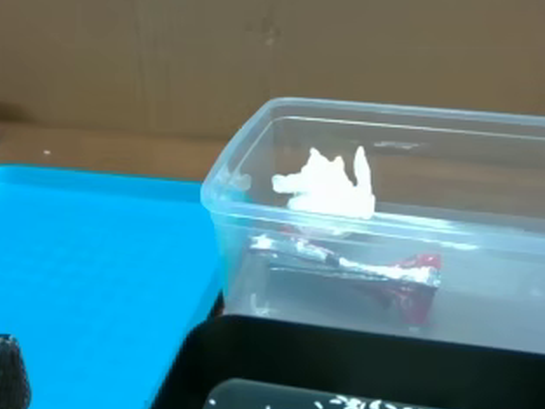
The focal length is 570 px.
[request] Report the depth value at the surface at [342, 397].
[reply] 32.7 centimetres.
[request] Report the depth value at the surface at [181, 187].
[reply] 52.7 centimetres.
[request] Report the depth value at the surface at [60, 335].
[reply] 37.6 centimetres.
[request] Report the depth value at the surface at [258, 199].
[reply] 40.9 centimetres.
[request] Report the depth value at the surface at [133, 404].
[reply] 32.7 centimetres.
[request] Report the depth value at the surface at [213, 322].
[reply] 32.5 centimetres.
